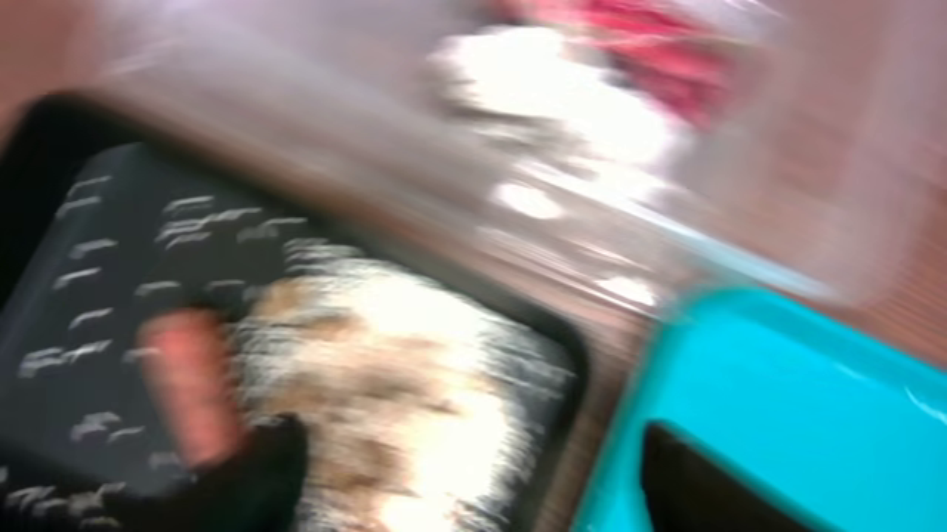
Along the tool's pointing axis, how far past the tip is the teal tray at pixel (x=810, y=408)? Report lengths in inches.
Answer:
5.0 in.
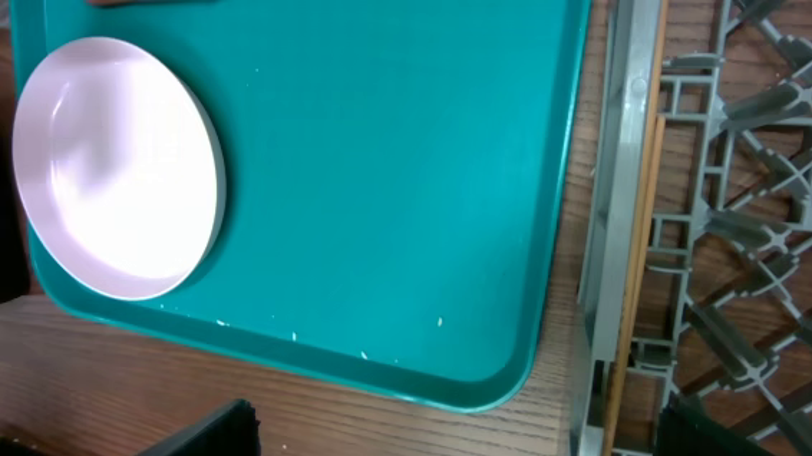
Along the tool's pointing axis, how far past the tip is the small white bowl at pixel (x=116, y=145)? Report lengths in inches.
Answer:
10.8 in.
